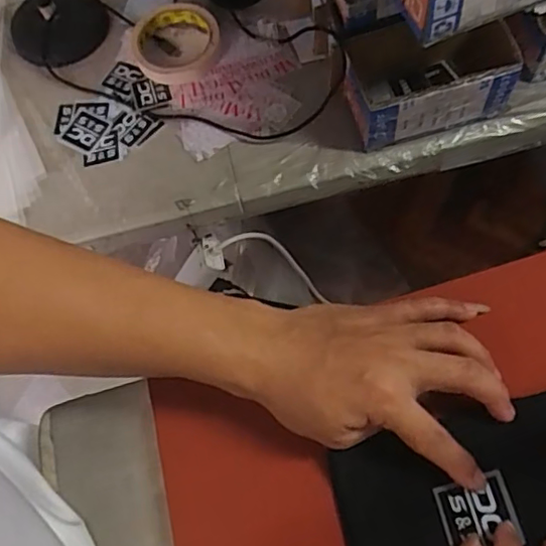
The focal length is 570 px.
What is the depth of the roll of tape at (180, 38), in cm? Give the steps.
Edge pixels: (129, 45), (220, 45)
Physical size ≈ 9.9 cm
Size in the image = 220 − 129 = 91 px
Distance = focal length × physical size / size in the image = 570 × 9.9 / 91 = 62.0 cm
